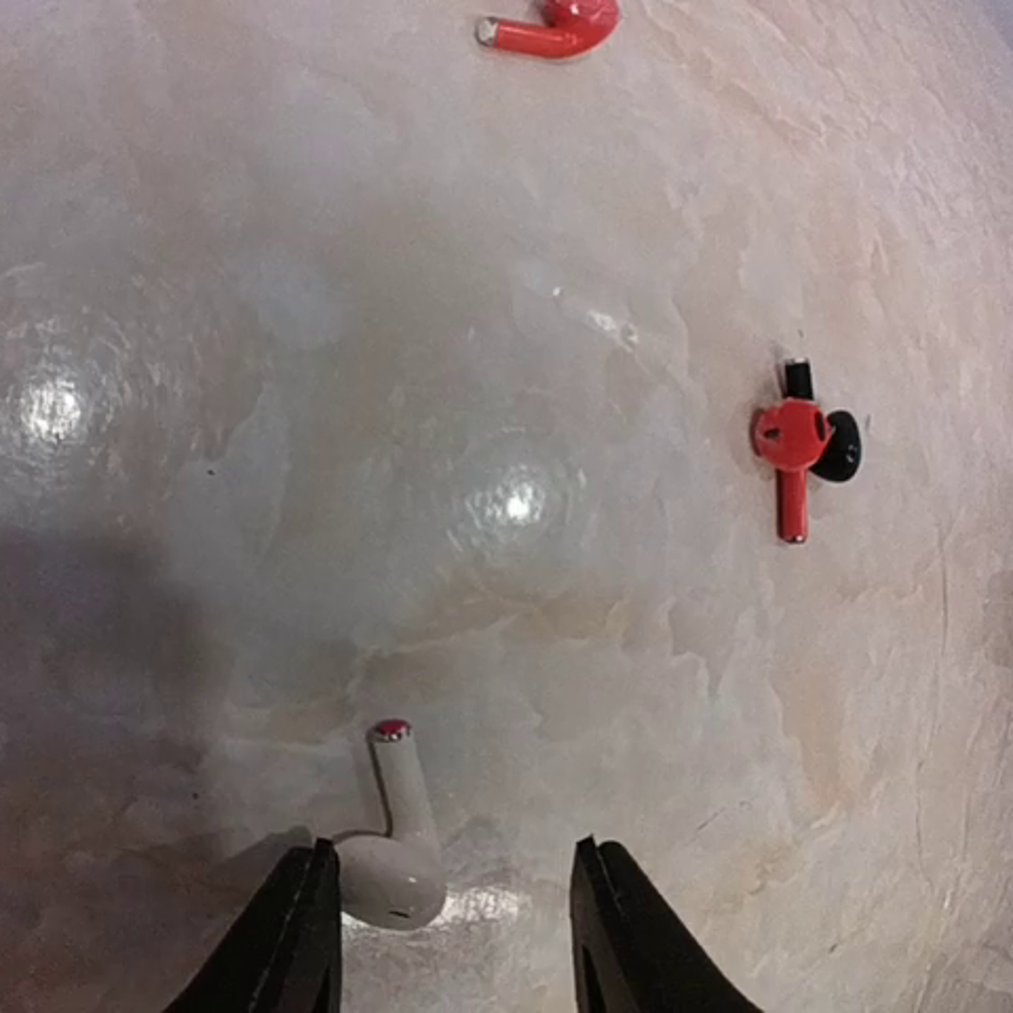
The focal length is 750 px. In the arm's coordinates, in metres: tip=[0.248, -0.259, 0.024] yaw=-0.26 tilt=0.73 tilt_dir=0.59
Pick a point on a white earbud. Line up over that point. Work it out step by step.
White earbud: at (393, 887)
Going straight down, the gripper lands at: (406, 844)
Offset right in the image ≈ -0.003 m
Offset up in the image ≈ -0.006 m
Image right, in the arm's axes = (cos(yaw), sin(yaw)) = (cos(-0.26), sin(-0.26)) = (0.966, -0.257)
Image up, in the arm's axes = (-sin(yaw), cos(yaw)) = (0.257, 0.966)
Move = offset right × image right + offset up × image up = -0.003 × (0.966, -0.257) + (-0.006) × (0.257, 0.966) = (-0.004, -0.005) m
Goal = tip + move = (0.248, -0.259) + (-0.004, -0.005) = (0.244, -0.264) m
Distance to move = √((-0.004)² + (-0.005)²) = 0.006 m
Lined up before the move (within 0.02 m)? 0.006 < 0.02, so yes
